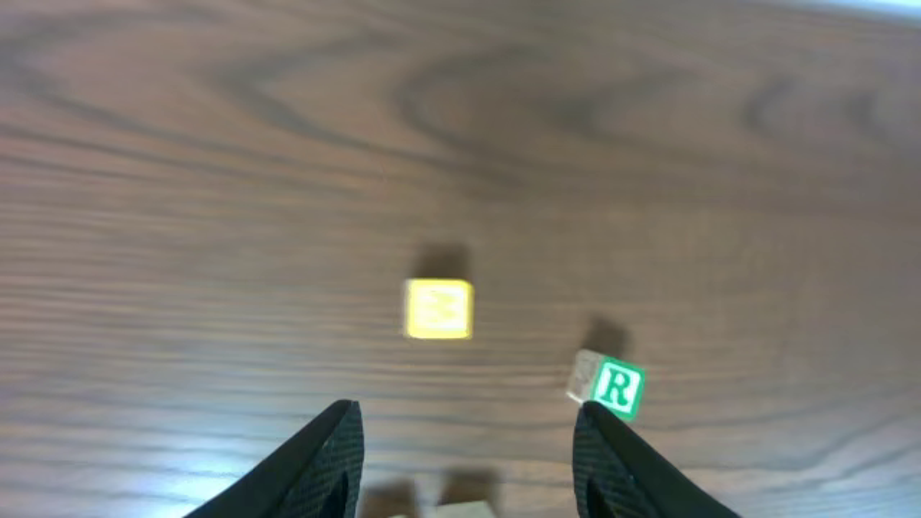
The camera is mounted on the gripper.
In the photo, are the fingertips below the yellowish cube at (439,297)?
Yes.
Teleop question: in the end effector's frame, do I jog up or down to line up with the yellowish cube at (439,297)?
Move down.
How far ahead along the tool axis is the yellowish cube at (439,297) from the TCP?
I'd say 14.0cm.
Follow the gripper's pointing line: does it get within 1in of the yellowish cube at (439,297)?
No
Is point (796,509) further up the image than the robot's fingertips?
No.
